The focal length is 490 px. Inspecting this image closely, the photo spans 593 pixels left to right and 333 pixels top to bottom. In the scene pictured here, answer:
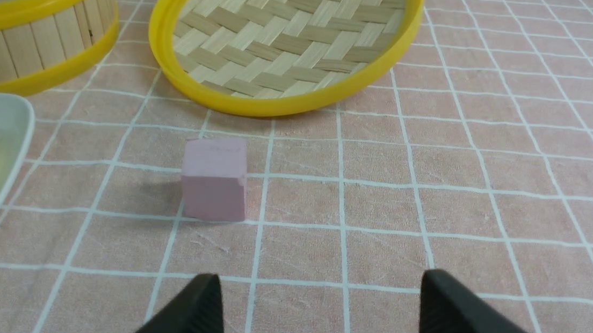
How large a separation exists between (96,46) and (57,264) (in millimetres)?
209

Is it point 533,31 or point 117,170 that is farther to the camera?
point 533,31

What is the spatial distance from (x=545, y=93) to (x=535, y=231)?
0.165 metres

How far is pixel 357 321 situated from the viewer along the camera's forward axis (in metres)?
0.236

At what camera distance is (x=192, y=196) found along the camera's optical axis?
0.269m

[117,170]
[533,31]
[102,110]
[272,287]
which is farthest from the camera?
[533,31]

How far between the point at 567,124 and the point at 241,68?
0.254m

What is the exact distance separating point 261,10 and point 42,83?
18.8cm

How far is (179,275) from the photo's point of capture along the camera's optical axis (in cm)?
25.0

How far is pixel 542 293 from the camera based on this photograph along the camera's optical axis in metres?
0.255

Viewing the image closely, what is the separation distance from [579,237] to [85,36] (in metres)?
0.369

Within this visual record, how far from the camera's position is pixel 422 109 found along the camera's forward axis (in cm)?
37.8

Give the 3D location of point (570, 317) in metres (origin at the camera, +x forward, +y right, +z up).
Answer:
(0.244, 0.139, -0.077)

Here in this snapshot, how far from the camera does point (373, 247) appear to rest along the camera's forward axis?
0.891ft

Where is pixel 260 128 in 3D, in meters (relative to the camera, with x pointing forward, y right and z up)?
(0.348, -0.026, 0.027)

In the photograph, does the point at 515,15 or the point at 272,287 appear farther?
the point at 515,15

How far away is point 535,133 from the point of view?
0.361 m

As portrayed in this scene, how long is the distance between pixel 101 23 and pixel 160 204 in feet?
0.629

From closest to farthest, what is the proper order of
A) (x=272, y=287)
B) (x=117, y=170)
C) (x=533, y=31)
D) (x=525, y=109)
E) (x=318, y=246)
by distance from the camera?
1. (x=272, y=287)
2. (x=318, y=246)
3. (x=117, y=170)
4. (x=525, y=109)
5. (x=533, y=31)

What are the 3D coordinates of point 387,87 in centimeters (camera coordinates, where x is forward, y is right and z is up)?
(39.8, 7.4, 6.4)

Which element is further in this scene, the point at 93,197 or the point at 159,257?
the point at 93,197

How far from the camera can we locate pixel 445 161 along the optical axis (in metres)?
0.331

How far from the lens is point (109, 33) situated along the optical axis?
41.0 cm
